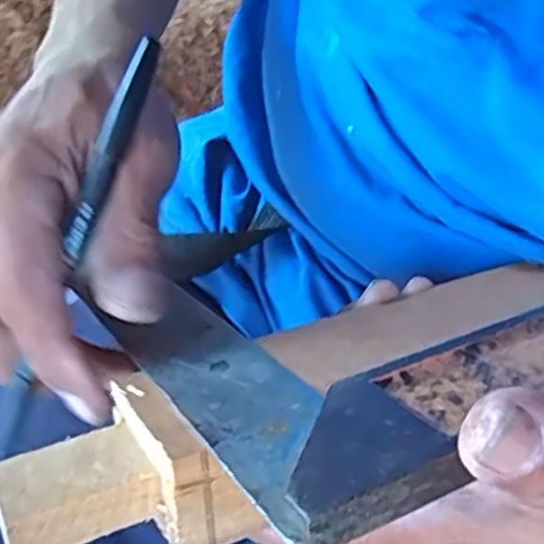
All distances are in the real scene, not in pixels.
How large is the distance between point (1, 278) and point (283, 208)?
0.163m

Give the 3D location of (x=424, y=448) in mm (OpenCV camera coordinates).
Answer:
(35, 40, 169)

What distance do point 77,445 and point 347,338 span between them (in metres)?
0.090

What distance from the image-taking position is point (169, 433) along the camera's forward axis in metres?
0.192

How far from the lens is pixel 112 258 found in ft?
0.764

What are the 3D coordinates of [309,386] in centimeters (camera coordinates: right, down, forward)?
(1.1, 3.2, 21.2)

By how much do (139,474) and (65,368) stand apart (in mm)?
48

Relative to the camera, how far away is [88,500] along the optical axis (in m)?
0.185

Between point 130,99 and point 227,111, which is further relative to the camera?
point 227,111

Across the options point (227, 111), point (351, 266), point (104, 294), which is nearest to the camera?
point (104, 294)

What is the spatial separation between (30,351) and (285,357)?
3.04 inches

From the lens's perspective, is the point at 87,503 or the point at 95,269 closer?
the point at 87,503

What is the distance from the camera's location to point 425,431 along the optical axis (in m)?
0.175

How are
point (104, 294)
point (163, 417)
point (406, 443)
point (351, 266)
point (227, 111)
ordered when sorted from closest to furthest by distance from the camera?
1. point (406, 443)
2. point (163, 417)
3. point (104, 294)
4. point (351, 266)
5. point (227, 111)

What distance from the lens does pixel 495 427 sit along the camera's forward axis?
15.3 centimetres

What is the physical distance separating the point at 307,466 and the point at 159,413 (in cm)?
5.3

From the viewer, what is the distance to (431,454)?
16.8 cm

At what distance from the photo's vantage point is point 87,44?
272 millimetres

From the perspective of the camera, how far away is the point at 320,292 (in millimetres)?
337

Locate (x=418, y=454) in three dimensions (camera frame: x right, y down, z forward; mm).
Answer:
(33, 41, 167)

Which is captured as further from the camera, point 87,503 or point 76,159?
point 76,159

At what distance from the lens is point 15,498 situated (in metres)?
0.186
